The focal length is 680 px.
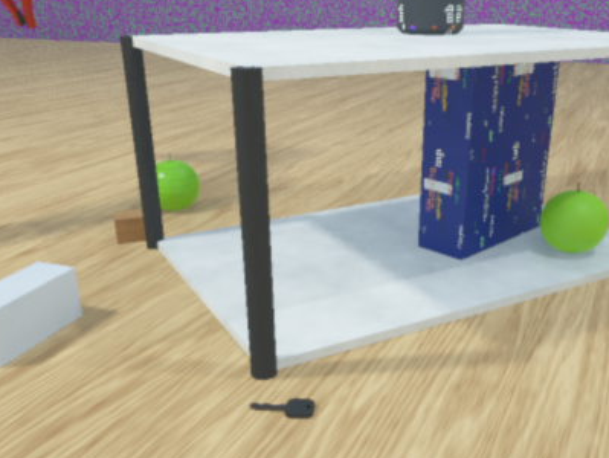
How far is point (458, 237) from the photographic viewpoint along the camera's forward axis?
27.69 inches

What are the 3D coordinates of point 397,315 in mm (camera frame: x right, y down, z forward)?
(82, 76, 592)

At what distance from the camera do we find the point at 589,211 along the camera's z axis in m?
0.686

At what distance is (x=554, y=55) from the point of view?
1.837 feet

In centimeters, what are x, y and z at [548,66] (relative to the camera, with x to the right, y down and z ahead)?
(26.3, -17.5, 72.9)

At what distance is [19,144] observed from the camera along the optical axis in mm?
1331

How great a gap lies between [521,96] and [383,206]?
24.7 cm

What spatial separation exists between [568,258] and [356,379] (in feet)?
1.059

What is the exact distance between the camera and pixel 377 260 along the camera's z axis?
2.348 feet

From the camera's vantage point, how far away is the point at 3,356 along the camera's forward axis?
0.547 metres

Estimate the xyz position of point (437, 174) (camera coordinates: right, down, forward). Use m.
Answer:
(0.139, -0.057, 0.707)

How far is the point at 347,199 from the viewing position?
0.959m

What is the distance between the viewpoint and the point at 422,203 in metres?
0.732

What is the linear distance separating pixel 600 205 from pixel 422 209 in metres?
0.187

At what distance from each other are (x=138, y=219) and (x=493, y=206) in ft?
1.326

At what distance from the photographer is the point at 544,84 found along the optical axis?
0.732 meters

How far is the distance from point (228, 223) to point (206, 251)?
12.0cm
